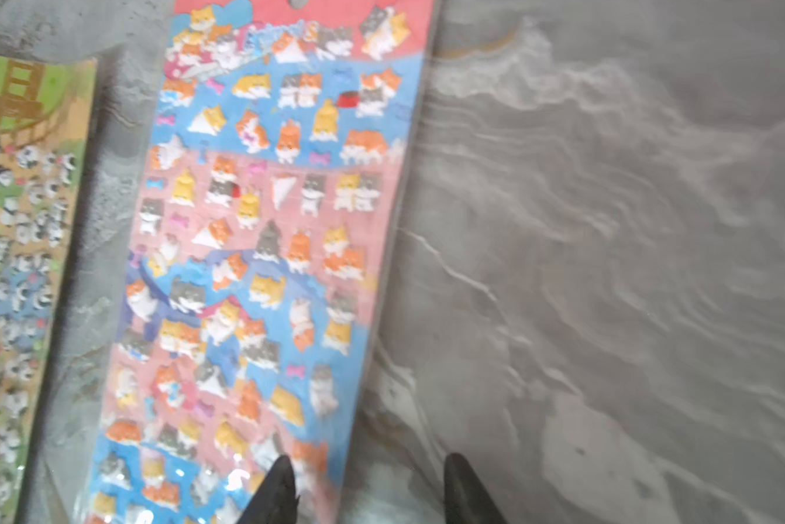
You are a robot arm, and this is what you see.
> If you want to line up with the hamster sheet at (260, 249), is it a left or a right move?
Left.
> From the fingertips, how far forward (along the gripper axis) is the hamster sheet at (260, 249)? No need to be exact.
0.05 metres.
